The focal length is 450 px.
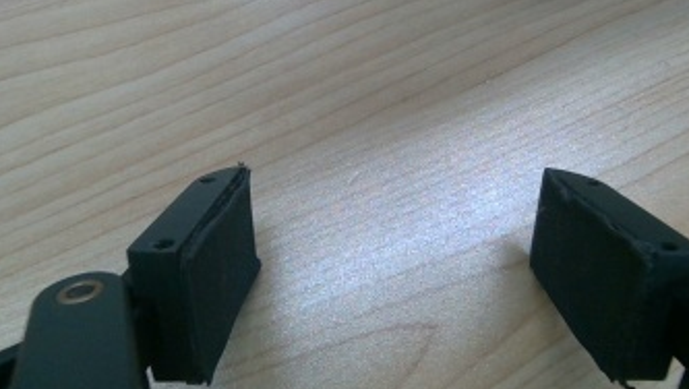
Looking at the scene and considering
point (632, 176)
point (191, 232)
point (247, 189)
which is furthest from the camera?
point (632, 176)

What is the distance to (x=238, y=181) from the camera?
0.090 meters

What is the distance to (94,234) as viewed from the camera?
0.111 meters

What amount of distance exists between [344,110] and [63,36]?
0.298 ft

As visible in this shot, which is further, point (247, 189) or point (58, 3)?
point (58, 3)

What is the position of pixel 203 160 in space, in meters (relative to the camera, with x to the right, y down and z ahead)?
(-0.037, -0.009, 0.120)

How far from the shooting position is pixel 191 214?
2.98 inches

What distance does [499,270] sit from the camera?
104 mm

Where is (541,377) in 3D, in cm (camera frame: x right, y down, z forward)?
(4.2, 3.9, 9.2)

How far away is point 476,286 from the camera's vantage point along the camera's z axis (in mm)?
102

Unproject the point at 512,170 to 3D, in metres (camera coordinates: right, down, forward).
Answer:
(0.044, -0.006, 0.116)

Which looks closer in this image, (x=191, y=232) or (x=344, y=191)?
(x=191, y=232)

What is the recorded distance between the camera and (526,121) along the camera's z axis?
12.4 centimetres

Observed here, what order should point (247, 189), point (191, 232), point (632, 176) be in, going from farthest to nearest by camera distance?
point (632, 176), point (247, 189), point (191, 232)

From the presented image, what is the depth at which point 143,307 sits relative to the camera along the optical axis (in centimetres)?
6.8

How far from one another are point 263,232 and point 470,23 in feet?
0.304

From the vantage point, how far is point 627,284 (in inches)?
2.49

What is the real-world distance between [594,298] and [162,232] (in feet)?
0.231

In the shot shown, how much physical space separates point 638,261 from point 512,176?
5.6 centimetres

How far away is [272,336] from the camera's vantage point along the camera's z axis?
9.8 cm

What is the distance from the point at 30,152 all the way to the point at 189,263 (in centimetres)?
8.5

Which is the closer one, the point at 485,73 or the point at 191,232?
the point at 191,232
